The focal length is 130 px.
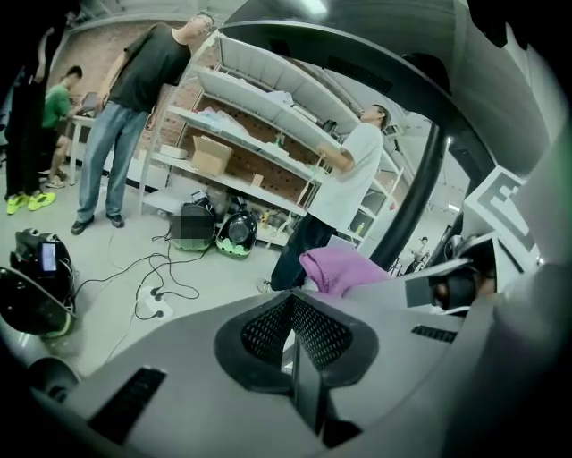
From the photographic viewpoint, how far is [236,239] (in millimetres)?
1092

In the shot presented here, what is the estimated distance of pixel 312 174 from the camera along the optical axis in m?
1.345

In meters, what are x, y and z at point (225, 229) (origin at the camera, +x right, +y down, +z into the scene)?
(-0.529, 0.033, 1.104)

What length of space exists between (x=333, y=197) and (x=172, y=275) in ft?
3.709

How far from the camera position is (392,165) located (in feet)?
5.503

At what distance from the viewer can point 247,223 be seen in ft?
3.744

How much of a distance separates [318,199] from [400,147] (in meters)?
2.562

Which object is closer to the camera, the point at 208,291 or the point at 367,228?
the point at 208,291

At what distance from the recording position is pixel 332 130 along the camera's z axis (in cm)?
128.6

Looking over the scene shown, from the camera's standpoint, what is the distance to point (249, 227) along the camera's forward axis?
45.20 inches

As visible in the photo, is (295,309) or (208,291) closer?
(295,309)

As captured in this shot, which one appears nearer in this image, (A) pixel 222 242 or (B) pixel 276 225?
(A) pixel 222 242

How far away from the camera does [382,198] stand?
202.9cm

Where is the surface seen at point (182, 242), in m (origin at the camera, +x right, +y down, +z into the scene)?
(-0.766, 0.127, 0.845)

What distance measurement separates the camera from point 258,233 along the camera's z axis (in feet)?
4.811

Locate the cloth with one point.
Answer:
(343,268)

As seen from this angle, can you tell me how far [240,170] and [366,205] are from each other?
7.213ft

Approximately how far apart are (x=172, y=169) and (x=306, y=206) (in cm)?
199.5
